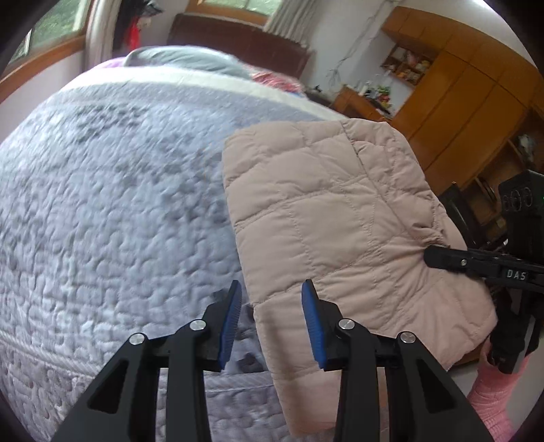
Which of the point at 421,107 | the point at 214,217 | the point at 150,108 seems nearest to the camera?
the point at 214,217

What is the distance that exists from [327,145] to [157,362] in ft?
0.793

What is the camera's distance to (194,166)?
277mm

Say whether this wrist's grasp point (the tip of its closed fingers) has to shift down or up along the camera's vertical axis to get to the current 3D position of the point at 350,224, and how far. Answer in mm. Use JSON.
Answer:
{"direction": "up", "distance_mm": 41}

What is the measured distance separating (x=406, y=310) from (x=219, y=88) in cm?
64.7

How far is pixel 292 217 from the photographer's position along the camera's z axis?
0.574 feet

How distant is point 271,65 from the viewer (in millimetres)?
2020

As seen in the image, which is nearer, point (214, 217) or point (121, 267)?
point (121, 267)

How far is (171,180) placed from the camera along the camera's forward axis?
0.247 metres

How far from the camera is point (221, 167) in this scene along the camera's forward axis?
0.969 feet

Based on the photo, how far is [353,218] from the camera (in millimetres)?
175

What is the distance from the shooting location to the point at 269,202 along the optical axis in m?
0.184

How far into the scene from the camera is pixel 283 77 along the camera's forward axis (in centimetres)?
202.7

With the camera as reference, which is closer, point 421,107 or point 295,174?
point 295,174

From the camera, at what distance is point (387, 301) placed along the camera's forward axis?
0.144m

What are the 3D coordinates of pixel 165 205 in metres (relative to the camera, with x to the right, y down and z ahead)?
(-0.126, -0.031, 0.225)

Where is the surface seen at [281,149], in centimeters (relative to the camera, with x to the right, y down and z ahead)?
(1.1, -8.9, 21.3)

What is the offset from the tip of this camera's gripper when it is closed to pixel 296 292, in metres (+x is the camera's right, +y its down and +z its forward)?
(0.019, 0.009, 0.015)

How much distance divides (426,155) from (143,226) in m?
2.110

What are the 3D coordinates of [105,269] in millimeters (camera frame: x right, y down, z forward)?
(-167, 37, 159)

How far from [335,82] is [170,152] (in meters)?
3.161

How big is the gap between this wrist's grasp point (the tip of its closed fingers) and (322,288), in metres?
0.043

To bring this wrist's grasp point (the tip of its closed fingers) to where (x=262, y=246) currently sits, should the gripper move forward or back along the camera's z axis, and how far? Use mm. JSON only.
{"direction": "forward", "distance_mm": 38}

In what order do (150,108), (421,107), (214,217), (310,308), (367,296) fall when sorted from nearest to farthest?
(310,308)
(367,296)
(214,217)
(150,108)
(421,107)

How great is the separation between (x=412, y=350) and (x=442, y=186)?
6.381ft

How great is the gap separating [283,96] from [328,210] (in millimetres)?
635

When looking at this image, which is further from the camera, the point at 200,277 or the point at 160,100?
the point at 160,100
